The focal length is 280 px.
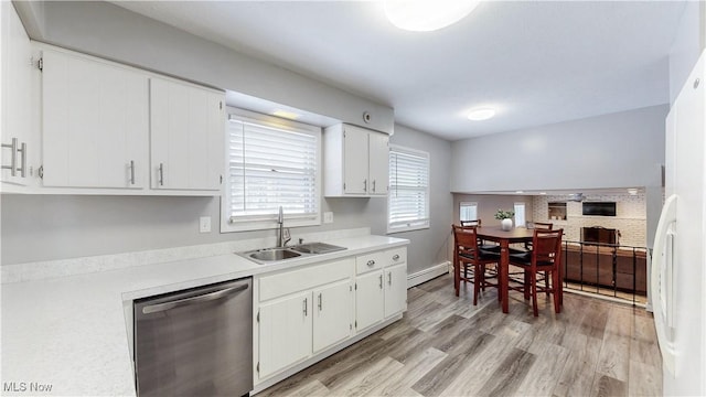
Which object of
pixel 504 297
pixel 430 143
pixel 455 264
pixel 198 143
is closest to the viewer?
pixel 198 143

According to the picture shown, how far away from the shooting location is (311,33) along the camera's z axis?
184 cm

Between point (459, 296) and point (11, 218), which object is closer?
point (11, 218)

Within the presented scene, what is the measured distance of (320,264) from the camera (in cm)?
222

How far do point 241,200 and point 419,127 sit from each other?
2865 millimetres

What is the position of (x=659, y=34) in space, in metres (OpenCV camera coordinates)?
(2.01, -1.07, 1.84)

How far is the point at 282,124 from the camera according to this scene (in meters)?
2.67

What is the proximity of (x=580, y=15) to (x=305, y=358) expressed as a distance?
2898 mm

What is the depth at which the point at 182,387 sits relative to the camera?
61.7 inches

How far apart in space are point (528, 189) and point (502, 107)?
4.98 ft

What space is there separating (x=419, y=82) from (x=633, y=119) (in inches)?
109

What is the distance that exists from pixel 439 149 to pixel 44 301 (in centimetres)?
477

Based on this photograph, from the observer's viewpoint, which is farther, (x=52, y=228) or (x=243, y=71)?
(x=243, y=71)

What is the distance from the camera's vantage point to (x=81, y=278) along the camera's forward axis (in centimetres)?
159

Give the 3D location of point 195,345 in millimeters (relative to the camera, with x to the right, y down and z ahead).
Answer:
(-902, 845, 1611)

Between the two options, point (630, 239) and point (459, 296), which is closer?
point (459, 296)

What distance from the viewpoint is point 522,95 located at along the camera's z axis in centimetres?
290

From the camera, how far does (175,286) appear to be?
153 cm

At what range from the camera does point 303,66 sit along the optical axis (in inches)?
89.7

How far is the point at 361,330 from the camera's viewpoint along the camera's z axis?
2.55 m

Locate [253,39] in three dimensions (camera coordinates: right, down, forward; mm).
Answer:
(-677, -1081, 1903)

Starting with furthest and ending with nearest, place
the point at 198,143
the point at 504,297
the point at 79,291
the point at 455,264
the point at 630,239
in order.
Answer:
1. the point at 630,239
2. the point at 455,264
3. the point at 504,297
4. the point at 198,143
5. the point at 79,291

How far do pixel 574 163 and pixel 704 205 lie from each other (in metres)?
3.61
